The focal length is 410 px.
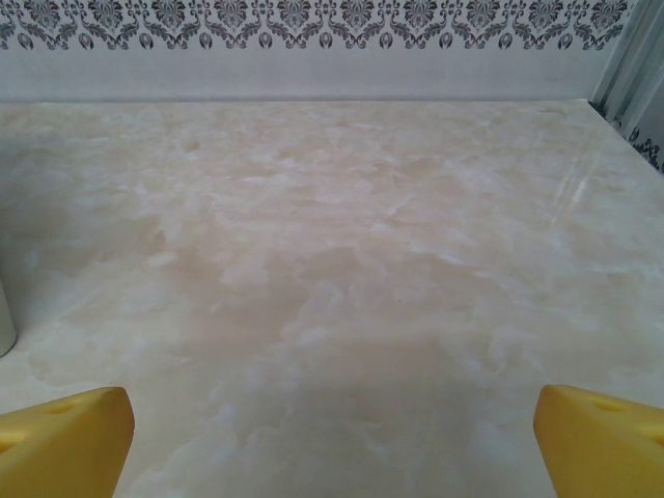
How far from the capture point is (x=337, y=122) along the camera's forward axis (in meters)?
0.367

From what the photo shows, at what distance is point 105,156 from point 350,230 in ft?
0.708

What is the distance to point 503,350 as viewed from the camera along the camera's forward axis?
203mm

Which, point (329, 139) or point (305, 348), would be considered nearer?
point (305, 348)

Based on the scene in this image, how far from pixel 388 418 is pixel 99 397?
128 mm

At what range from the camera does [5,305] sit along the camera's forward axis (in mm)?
205

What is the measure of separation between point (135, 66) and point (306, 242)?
0.306 metres

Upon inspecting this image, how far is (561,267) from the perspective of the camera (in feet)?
0.799

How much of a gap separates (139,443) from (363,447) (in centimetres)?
9.5

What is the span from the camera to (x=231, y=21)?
390 mm

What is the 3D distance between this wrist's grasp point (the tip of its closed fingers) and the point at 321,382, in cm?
10.2

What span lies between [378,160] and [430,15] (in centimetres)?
17.7

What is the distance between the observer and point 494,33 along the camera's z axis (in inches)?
15.68

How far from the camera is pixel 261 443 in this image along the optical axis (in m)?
0.172

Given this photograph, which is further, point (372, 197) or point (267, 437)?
point (372, 197)

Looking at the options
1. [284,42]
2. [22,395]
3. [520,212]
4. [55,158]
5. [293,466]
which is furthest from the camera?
[284,42]

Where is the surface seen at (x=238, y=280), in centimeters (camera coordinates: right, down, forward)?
(-5.4, 1.6, 23.6)

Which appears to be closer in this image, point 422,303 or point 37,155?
point 422,303

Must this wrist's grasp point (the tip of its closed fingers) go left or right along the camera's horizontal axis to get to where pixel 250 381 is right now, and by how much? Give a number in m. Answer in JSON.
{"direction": "left", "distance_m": 0.039}

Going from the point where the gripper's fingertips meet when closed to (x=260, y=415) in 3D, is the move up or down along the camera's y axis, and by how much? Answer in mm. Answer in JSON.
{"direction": "down", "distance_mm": 37}

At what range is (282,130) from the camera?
357 mm

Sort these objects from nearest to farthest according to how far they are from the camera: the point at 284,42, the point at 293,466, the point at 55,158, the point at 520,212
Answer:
the point at 293,466 < the point at 520,212 < the point at 55,158 < the point at 284,42

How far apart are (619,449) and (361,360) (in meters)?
0.136

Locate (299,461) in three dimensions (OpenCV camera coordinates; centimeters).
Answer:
(-1.4, 8.5, 16.7)

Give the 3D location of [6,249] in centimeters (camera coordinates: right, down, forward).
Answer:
(-20.4, -0.2, 25.4)

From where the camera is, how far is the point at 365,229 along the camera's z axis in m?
0.266

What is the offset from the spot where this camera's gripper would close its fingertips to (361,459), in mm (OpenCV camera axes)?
(11, 50, 74)
